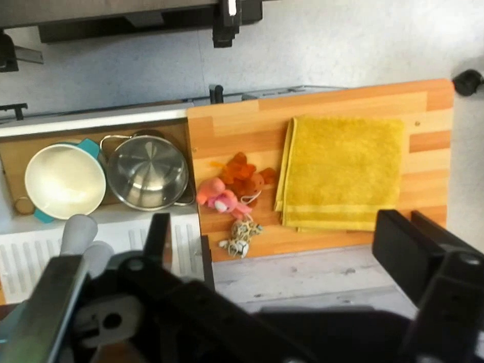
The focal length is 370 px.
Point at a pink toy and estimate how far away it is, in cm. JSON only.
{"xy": [216, 196], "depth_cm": 54.2}
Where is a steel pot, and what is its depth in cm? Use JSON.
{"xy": [145, 165], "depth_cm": 62.2}
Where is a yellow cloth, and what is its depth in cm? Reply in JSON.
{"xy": [341, 160], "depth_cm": 55.4}
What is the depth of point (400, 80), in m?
1.144
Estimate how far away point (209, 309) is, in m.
0.087
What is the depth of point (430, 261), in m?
0.123
